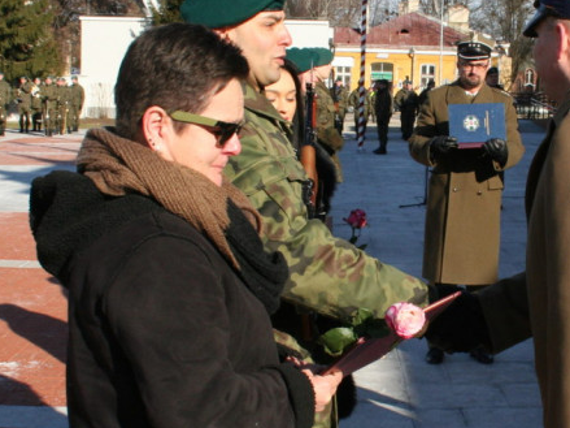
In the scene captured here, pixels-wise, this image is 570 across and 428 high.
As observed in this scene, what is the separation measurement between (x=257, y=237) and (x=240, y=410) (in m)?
0.37

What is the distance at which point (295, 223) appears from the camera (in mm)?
2490

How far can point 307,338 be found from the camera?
2.78 m

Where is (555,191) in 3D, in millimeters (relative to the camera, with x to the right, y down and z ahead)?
(573, -47, 2112)

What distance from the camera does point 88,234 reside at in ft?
6.24

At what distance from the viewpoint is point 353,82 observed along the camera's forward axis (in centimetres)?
6880

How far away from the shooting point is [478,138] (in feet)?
20.3

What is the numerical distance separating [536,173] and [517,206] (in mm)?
13161

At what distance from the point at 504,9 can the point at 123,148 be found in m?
67.6

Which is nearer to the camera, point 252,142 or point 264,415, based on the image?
point 264,415

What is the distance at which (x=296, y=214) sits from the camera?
2.51 m

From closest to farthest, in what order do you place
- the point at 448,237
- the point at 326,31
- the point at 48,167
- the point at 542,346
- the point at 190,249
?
the point at 190,249
the point at 542,346
the point at 448,237
the point at 48,167
the point at 326,31

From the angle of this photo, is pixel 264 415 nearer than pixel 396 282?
Yes

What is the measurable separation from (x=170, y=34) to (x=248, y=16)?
0.80m

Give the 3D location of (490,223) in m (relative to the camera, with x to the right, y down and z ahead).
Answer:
(1.28, 0.06, 6.25)

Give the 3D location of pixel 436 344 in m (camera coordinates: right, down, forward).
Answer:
(0.40, 0.34, 2.65)

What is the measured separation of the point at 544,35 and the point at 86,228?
120 centimetres

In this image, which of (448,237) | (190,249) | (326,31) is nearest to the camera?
(190,249)

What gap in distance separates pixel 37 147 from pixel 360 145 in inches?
328

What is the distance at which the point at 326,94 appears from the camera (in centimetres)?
1258

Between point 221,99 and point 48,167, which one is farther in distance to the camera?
point 48,167

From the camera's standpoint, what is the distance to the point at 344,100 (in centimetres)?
2930

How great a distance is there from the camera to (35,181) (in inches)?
82.6
